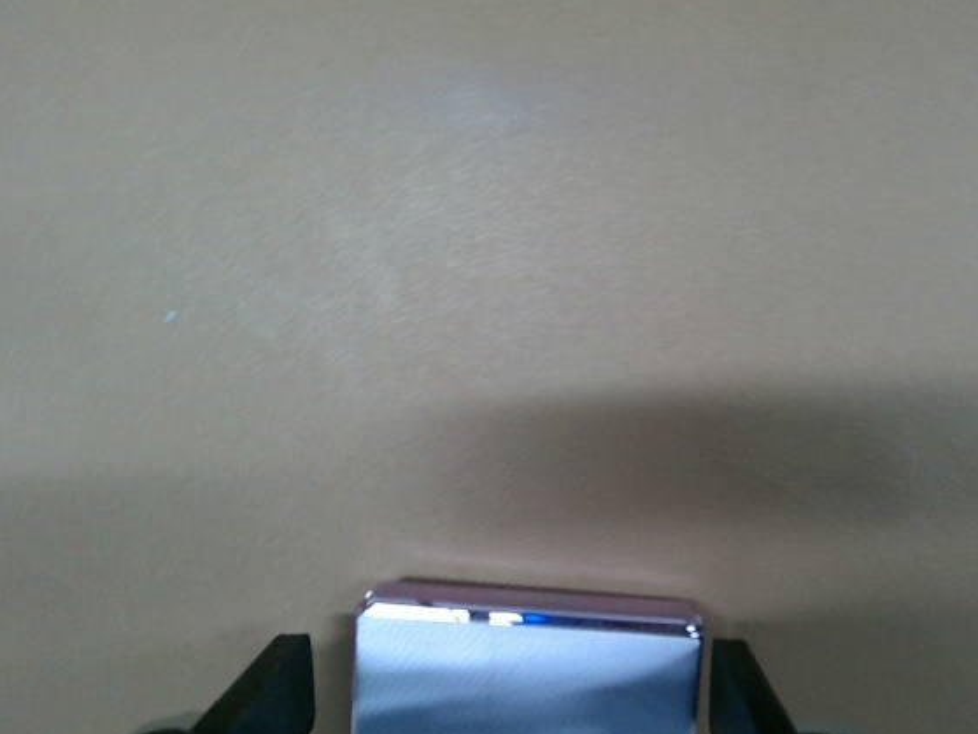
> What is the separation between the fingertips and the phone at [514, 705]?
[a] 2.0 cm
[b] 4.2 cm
a
